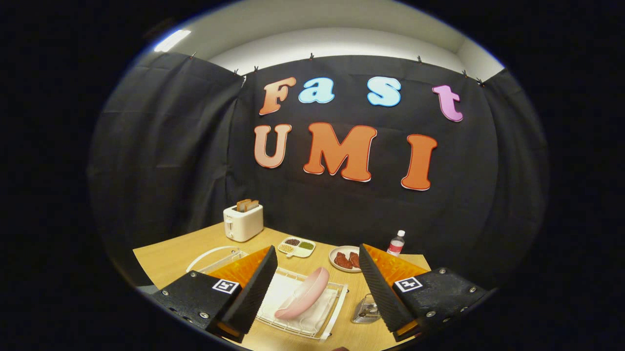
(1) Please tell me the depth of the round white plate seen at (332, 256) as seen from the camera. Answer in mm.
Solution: 596 mm from the camera.
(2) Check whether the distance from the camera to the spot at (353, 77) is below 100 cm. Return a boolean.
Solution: true
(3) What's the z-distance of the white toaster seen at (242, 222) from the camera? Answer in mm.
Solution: 620 mm or so.
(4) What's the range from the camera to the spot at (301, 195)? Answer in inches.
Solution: About 33.4 in.
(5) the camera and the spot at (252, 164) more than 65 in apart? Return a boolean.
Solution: false
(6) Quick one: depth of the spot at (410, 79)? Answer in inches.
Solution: Somewhere near 22.5 in.
